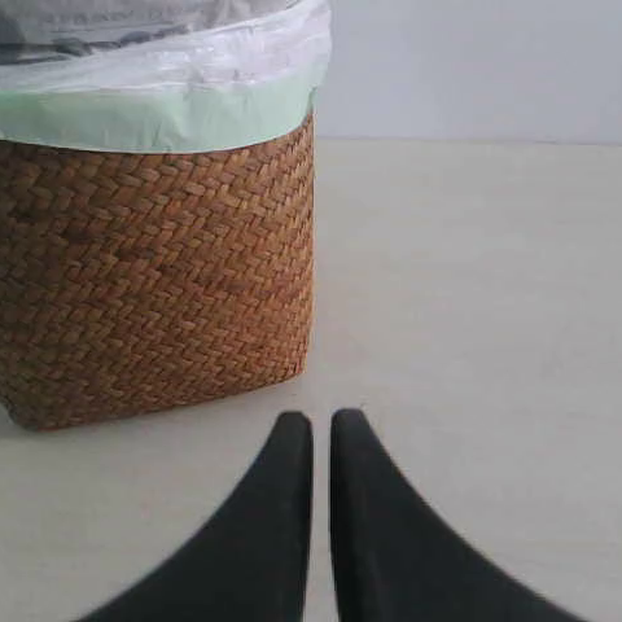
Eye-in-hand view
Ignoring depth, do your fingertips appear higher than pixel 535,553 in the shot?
yes
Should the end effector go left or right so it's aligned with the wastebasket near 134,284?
left
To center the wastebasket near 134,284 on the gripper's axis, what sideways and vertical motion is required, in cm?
left 8.3 and down 2.8
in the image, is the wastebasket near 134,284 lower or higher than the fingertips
higher
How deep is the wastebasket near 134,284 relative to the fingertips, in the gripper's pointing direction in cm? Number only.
16.3
